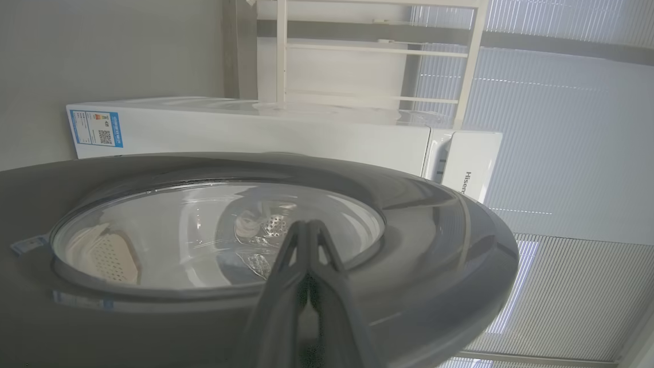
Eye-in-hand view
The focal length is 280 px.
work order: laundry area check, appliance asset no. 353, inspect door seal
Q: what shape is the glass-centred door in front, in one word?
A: round
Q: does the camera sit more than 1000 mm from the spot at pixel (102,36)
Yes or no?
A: no
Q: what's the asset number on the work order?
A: asset no. 353
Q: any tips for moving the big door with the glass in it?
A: hold the rim and swing it gently
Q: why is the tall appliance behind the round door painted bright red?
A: it's actually white, not red.
